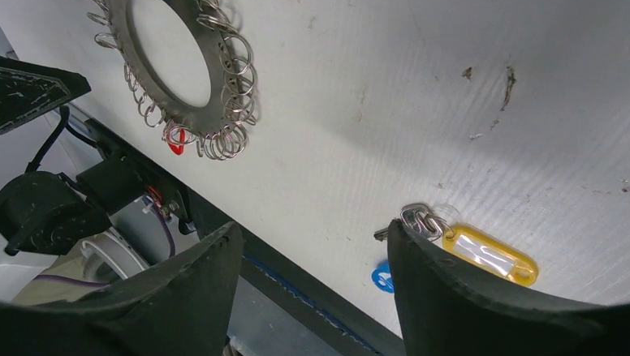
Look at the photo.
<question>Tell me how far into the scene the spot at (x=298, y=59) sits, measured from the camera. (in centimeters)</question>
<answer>19 centimeters</answer>
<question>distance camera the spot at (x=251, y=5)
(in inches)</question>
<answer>7 inches</answer>
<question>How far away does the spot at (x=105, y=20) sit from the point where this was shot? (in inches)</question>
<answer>11 inches</answer>
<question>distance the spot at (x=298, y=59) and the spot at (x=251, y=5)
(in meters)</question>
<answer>0.04 meters</answer>
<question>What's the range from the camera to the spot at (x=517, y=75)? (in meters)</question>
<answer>0.13 meters</answer>
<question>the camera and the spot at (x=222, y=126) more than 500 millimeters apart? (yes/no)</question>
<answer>no</answer>
